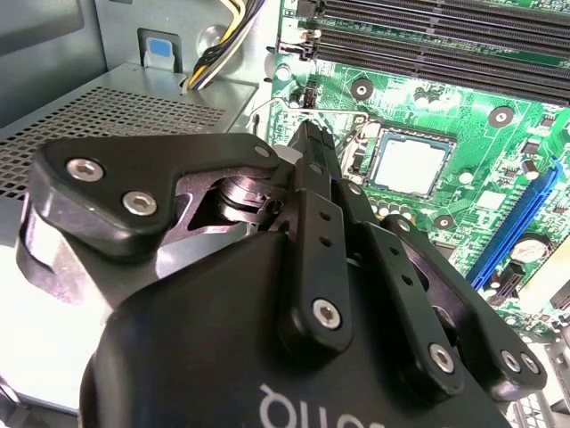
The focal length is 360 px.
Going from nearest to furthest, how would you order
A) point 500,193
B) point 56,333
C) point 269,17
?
point 56,333 < point 269,17 < point 500,193

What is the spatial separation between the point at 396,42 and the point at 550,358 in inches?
11.05

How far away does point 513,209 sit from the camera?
0.714 feet

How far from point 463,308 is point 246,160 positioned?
0.258 ft

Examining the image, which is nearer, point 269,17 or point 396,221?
point 396,221

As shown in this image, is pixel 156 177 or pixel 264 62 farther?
pixel 264 62

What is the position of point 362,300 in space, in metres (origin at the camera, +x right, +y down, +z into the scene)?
(0.020, 0.022, 0.089)

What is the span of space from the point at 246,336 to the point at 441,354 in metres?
0.04

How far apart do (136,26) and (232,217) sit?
0.15 metres

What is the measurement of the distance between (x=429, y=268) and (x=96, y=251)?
96mm

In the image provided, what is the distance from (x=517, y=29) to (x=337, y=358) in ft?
0.56

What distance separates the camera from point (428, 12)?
0.16 meters

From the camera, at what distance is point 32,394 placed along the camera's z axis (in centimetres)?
16.3

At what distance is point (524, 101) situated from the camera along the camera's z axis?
179 millimetres

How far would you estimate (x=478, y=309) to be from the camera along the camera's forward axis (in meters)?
0.10

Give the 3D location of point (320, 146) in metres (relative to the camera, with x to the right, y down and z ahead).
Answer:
(0.017, -0.029, 0.158)

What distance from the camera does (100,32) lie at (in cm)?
20.9

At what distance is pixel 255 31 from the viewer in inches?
7.57

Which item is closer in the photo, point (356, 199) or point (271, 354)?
point (271, 354)

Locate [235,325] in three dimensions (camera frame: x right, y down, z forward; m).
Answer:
(-0.009, 0.021, 0.066)

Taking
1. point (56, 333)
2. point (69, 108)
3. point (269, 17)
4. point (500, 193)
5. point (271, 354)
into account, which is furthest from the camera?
point (500, 193)

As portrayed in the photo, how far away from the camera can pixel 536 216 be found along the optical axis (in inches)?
8.60

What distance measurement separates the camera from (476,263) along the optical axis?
0.822 feet
